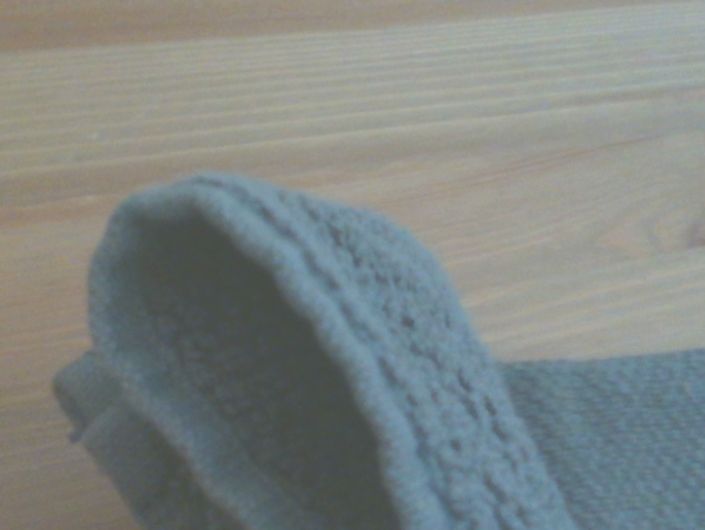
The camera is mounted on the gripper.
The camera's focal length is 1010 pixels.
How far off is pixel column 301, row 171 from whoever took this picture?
33.2 cm
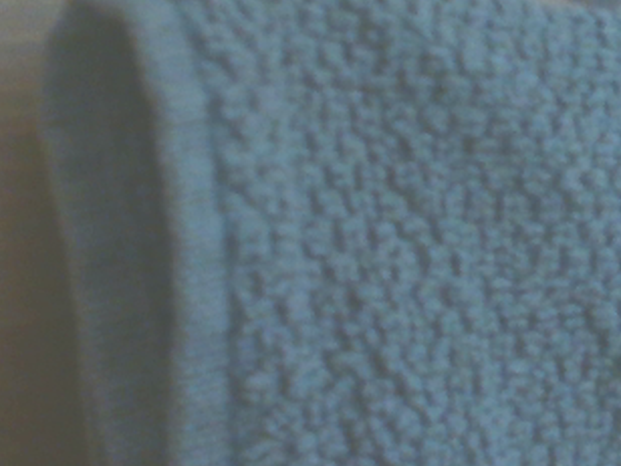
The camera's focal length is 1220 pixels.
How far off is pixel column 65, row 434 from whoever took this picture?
14.8 cm
